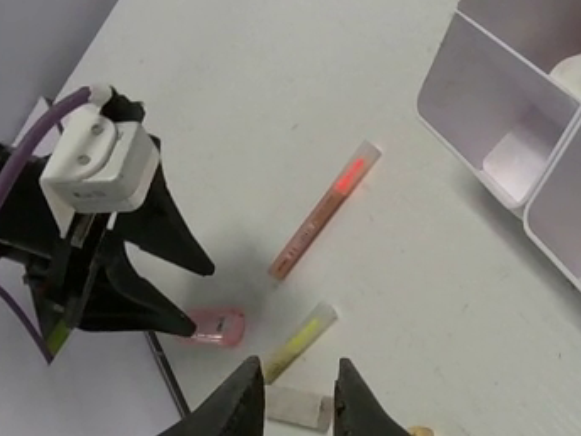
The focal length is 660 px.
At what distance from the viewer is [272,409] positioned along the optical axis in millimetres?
417

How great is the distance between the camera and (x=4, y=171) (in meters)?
0.355

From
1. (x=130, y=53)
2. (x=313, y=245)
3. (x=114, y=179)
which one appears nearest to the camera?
(x=114, y=179)

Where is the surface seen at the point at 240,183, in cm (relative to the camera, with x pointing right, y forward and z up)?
(-4.0, 54.9, 2.7)

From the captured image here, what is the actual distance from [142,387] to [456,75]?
0.353m

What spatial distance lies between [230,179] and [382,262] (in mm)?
192

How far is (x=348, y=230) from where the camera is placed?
17.51 inches

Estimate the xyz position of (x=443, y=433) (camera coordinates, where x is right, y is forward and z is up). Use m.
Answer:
(0.082, 0.338, -0.114)

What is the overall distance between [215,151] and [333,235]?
0.183 metres

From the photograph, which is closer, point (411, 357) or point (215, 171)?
point (411, 357)

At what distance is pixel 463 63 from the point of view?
337 millimetres

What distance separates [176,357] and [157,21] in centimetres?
41.7

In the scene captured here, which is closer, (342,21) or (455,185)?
(455,185)

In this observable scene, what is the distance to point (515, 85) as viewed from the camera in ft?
1.159

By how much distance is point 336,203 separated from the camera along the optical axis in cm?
45.8

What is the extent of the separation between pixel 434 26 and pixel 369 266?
0.173m

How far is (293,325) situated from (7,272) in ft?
1.628

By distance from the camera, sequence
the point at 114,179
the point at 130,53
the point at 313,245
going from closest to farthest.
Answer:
the point at 114,179, the point at 313,245, the point at 130,53

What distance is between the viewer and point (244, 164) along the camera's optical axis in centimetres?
55.7

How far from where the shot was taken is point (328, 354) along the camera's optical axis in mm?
415

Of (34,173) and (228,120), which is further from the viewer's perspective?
(228,120)

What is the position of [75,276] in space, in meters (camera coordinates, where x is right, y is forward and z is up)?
(-0.129, 0.404, -0.036)

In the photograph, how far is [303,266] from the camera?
1.514 feet
